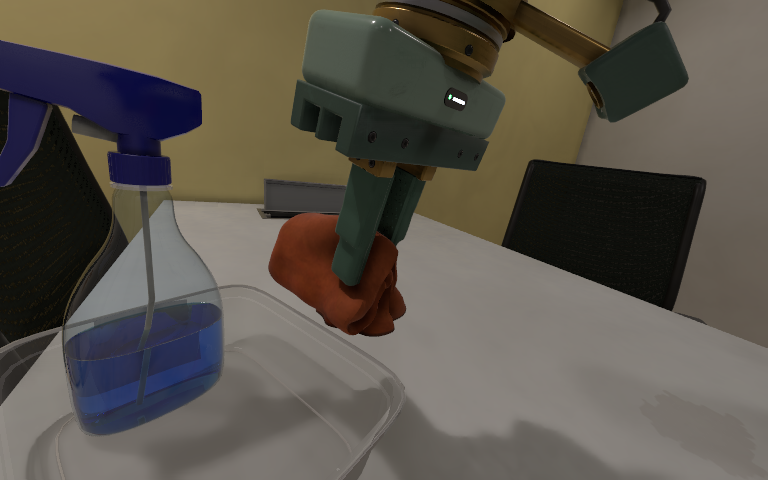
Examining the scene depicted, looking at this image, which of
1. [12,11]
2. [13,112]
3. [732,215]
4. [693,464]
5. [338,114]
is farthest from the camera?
[732,215]

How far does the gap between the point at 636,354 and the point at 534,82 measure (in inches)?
64.30

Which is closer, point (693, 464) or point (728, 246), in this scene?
point (693, 464)

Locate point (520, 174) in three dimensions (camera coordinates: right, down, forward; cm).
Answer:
(83.1, -39.9, 177.3)

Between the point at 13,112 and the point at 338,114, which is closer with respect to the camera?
the point at 338,114

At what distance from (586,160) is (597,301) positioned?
5.720 feet

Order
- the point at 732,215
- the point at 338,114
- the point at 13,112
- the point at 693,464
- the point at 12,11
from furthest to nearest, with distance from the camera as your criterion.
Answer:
the point at 732,215, the point at 12,11, the point at 693,464, the point at 13,112, the point at 338,114

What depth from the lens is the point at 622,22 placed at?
1.765 metres

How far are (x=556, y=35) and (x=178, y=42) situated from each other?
1.135 metres

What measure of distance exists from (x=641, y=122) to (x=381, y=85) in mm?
2272

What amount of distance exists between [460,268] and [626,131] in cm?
181.0

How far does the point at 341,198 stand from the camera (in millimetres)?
1159

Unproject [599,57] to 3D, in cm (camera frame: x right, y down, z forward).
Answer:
(7.8, -6.6, 10.5)

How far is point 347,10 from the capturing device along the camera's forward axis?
3.472ft

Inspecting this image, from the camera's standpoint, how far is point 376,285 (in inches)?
7.09

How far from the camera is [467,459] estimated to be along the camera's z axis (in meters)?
0.237

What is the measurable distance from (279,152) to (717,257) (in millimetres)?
2115

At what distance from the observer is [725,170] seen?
55.80 inches

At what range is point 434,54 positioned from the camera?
0.382 feet

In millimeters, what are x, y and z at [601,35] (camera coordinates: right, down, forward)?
(1310, -1232, 1755)

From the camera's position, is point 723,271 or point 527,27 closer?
point 527,27

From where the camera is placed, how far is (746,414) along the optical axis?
335mm

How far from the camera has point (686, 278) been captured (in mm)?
1540
